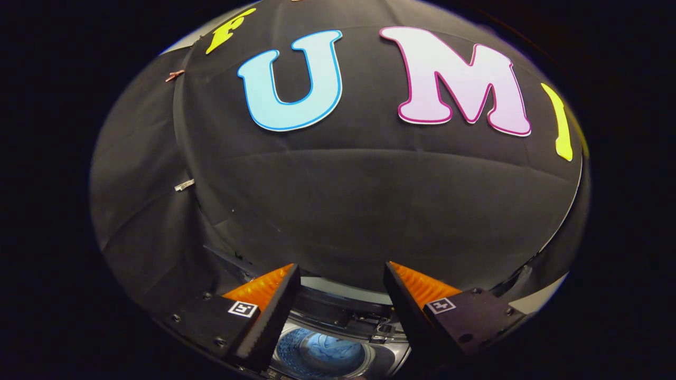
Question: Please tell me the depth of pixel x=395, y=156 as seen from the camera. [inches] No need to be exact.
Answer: Somewhere near 14 in.

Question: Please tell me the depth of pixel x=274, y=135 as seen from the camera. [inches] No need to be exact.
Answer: Somewhere near 17 in.

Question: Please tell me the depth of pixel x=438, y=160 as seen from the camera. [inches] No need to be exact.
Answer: Somewhere near 13 in.

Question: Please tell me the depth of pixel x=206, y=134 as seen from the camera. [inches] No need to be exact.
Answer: Somewhere near 19 in.

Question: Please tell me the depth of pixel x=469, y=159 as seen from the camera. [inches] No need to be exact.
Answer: Somewhere near 12 in.

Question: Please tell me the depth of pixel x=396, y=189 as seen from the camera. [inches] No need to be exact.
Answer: Somewhere near 16 in.

